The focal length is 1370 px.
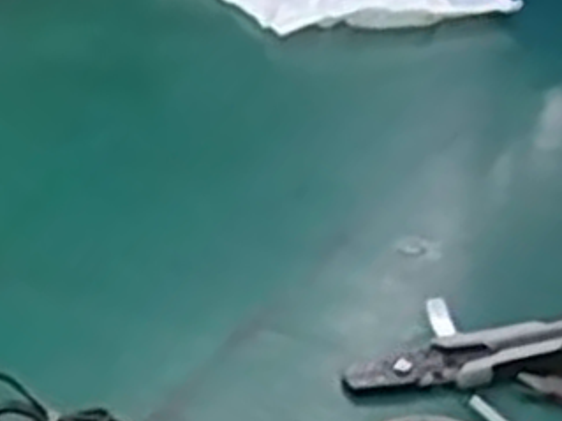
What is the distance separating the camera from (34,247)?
1074mm

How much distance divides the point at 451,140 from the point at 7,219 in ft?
1.59

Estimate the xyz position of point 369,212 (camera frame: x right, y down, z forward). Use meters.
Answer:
(0.075, 0.002, 1.160)

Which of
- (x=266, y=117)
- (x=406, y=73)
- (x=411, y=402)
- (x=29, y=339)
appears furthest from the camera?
(x=406, y=73)

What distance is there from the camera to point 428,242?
1123mm

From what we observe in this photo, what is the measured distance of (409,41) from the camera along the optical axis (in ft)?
5.13

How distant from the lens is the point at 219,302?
3.354 ft

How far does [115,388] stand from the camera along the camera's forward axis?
0.95 metres

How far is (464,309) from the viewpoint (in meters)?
1.04

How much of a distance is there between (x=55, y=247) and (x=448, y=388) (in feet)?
1.14

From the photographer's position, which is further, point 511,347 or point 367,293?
point 367,293

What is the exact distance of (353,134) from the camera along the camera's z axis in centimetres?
130.3

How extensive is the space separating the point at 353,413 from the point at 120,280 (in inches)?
10.23

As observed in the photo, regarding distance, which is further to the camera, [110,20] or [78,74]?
[110,20]

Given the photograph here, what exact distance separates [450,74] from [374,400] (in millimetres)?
690

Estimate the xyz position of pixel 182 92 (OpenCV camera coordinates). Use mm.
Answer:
(-96, -114, 1345)

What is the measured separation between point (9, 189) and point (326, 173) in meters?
0.28

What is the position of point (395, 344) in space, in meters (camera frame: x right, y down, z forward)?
(0.081, 0.094, 0.960)

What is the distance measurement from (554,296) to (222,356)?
307 mm

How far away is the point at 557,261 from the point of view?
115.0 cm

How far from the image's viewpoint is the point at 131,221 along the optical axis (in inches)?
44.94

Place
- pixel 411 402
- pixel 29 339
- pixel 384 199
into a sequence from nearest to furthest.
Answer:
pixel 411 402 → pixel 29 339 → pixel 384 199

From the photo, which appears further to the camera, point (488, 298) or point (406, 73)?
point (406, 73)
